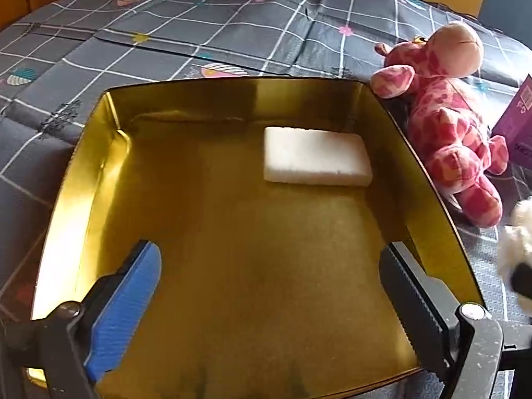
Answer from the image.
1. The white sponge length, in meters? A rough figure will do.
0.10 m
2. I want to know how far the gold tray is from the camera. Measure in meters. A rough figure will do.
0.22 m
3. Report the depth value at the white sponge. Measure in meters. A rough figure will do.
0.28 m
